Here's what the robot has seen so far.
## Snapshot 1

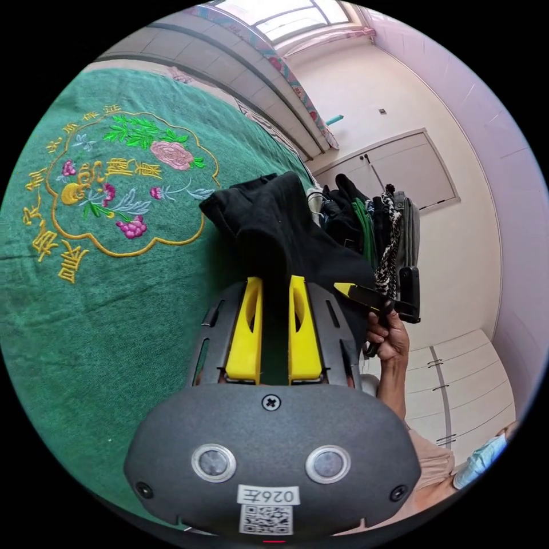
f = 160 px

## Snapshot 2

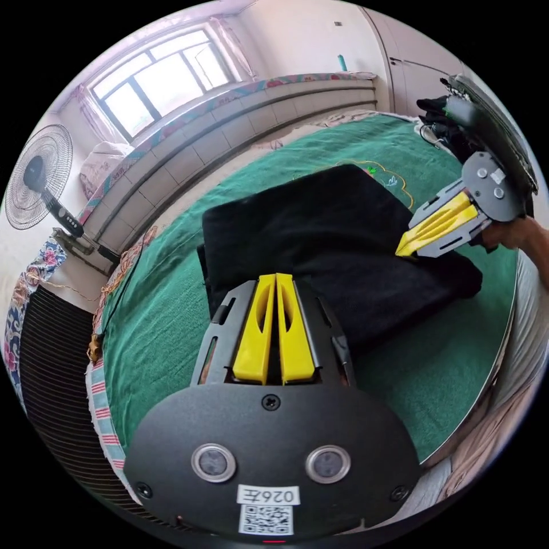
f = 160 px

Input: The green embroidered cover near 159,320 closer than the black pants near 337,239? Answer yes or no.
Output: No
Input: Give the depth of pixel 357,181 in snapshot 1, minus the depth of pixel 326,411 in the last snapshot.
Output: 74.0 inches
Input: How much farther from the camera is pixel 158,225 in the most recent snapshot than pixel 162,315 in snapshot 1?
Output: 16.8 inches
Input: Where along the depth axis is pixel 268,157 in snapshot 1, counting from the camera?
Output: ~17.3 inches
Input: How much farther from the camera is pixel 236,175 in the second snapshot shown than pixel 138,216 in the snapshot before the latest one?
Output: 12.8 inches
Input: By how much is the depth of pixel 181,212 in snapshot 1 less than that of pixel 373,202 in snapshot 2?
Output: 2.5 inches
